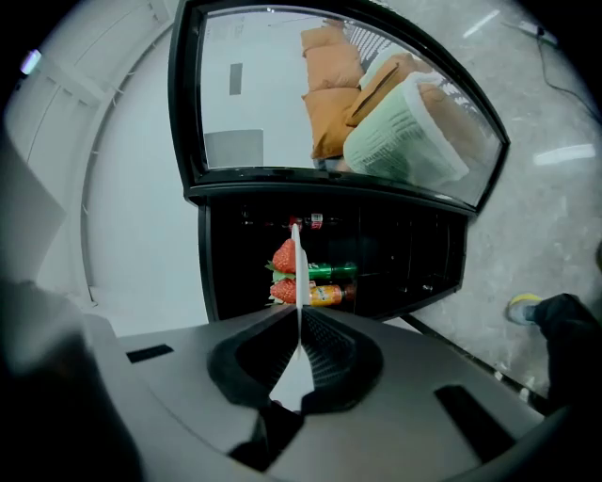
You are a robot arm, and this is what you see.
Roughly how far is the point at column 199, row 152 from the point at column 180, row 225 in the actual scene?
Answer: 744 mm
the depth at the point at column 336, row 281?
Answer: 510 mm
How far away does the point at column 372, row 120 sit from the point where this was shot?
Answer: 352 mm
Looking at this photo, what's the depth of the point at column 199, row 152?
Answer: 206 mm
Give the depth of the point at column 186, row 165 relative to the camera.
Answer: 198 mm
